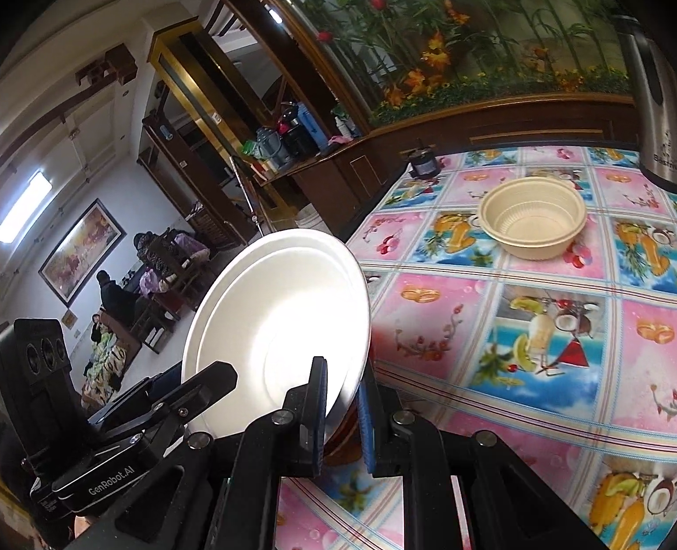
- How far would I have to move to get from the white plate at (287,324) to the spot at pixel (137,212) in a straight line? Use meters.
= 5.219
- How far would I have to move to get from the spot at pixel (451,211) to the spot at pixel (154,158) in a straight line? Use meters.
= 5.154
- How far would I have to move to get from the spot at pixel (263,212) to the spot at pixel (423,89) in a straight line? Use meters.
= 1.683
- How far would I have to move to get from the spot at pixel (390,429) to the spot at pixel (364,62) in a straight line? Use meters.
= 1.600
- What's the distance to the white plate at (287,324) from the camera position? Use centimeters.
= 19.2
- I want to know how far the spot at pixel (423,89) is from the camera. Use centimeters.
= 104.4
